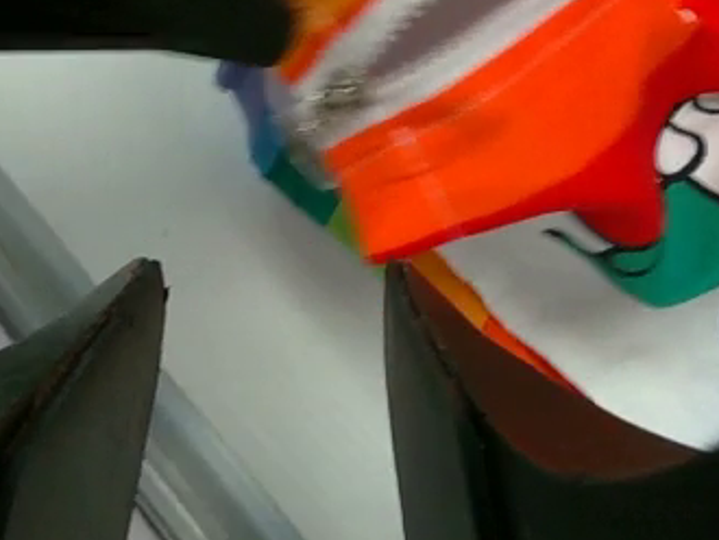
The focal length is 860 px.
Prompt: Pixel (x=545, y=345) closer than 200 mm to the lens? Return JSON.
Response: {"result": false}

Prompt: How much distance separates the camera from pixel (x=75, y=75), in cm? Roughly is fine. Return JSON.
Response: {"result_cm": 36}

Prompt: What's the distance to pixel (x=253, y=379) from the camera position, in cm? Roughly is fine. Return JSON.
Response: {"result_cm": 34}

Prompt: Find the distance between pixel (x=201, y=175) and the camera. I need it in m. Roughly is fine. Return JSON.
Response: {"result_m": 0.34}

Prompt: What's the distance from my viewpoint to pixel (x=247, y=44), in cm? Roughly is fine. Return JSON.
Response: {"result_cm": 17}

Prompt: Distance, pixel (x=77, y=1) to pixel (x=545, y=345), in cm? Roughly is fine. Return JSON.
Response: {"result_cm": 22}

